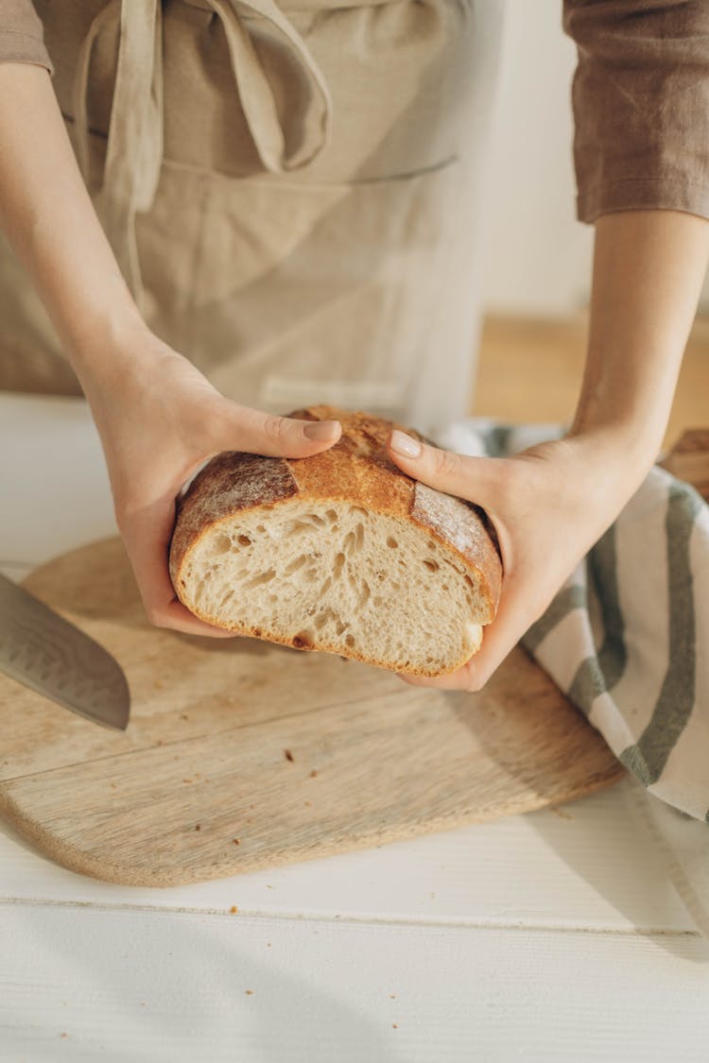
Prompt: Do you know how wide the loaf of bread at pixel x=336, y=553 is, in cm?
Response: Just about 16.5 cm.

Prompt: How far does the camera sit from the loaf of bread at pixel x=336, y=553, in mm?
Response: The loaf of bread at pixel x=336, y=553 sits about 741 mm away.

